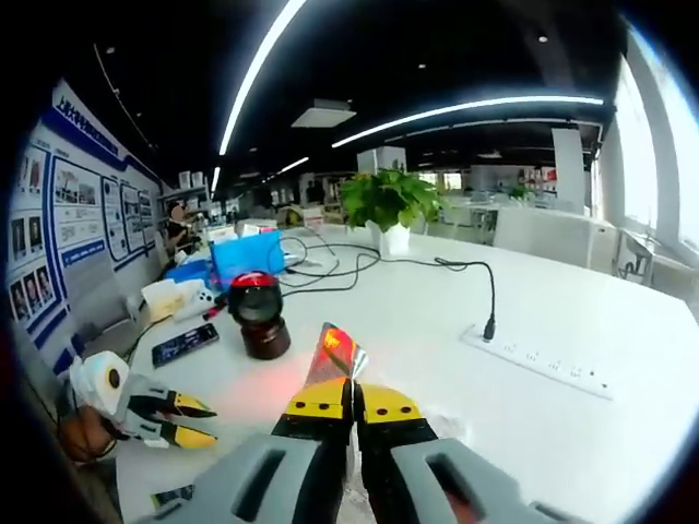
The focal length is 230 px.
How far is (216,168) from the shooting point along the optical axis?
4709mm

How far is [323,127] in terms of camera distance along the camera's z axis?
4.09 m

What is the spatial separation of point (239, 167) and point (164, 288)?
19.230 ft

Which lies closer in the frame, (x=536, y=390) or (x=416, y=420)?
(x=416, y=420)

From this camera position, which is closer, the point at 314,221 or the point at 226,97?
the point at 314,221

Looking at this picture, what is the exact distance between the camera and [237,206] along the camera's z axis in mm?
5050

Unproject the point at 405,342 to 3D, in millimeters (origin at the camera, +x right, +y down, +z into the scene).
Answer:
(69, 118, 356)

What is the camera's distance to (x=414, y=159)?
4.99 meters

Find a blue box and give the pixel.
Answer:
(246,257)

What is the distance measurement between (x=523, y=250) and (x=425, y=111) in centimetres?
371.4

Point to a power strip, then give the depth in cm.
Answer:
(535, 360), 25.3 cm

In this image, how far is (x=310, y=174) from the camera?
17.616ft

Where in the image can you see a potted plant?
(388, 202)

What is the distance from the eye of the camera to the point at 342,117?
3.49m

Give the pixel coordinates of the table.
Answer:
(180,421)

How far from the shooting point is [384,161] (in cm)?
486.5

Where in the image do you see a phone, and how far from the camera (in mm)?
(186, 344), 340 mm

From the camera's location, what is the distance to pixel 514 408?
19.2 cm

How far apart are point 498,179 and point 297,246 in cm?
482.5

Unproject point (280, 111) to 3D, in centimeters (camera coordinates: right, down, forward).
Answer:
(-147.3, -281.2, 323.8)

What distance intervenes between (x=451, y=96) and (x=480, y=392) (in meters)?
4.13

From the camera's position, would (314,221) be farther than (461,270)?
Yes
